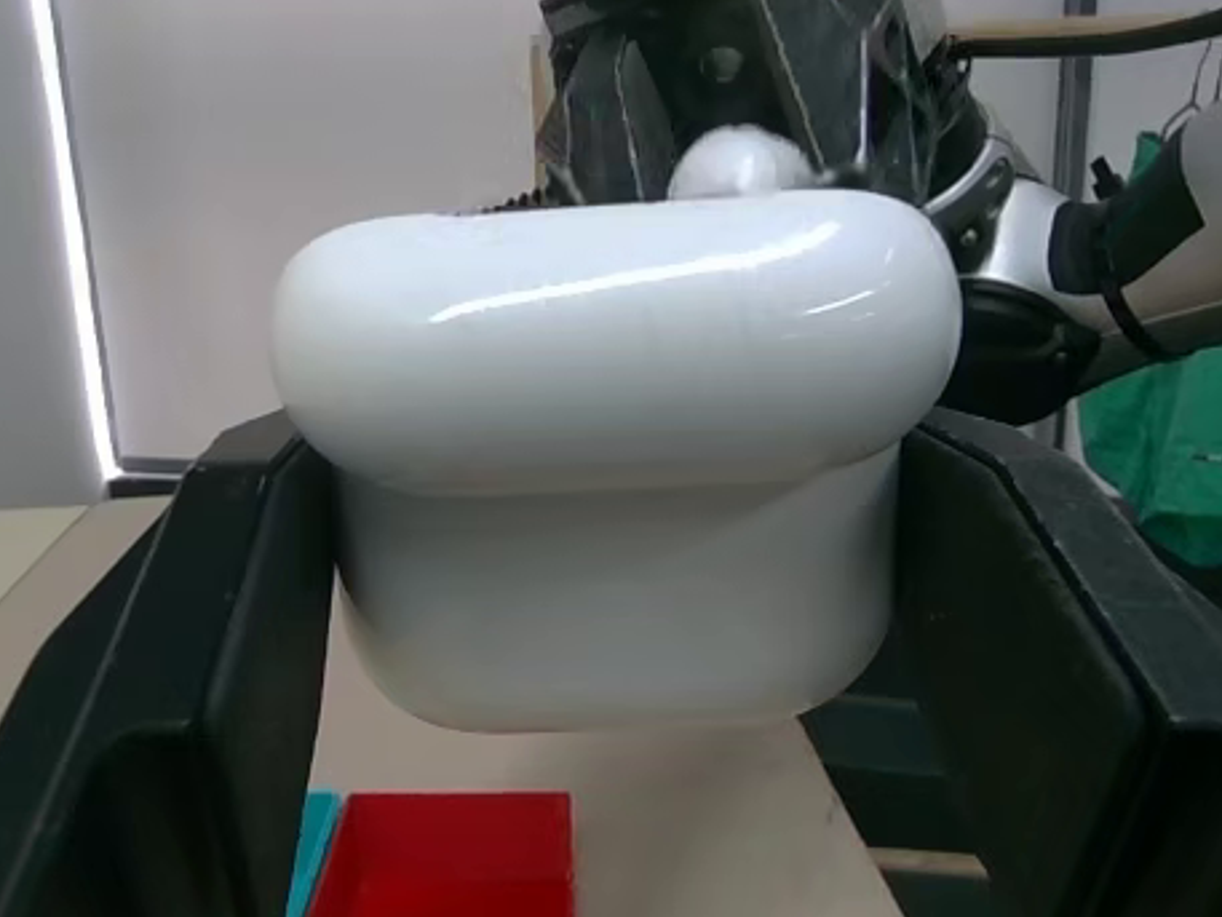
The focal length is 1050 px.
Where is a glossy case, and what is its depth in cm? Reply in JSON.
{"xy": [616, 442], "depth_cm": 7.8}
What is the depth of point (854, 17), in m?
0.136
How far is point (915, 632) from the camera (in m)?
0.087
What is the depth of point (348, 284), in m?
0.078
